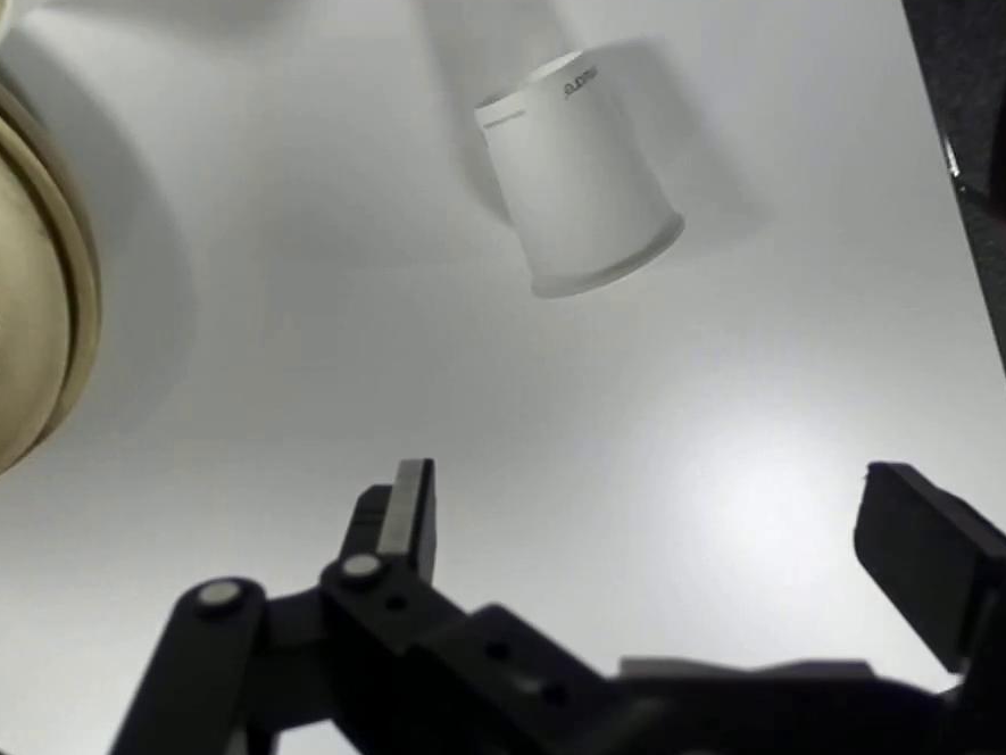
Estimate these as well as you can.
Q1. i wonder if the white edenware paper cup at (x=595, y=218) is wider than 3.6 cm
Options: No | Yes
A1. Yes

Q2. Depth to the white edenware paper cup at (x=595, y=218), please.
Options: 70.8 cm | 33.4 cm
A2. 33.4 cm

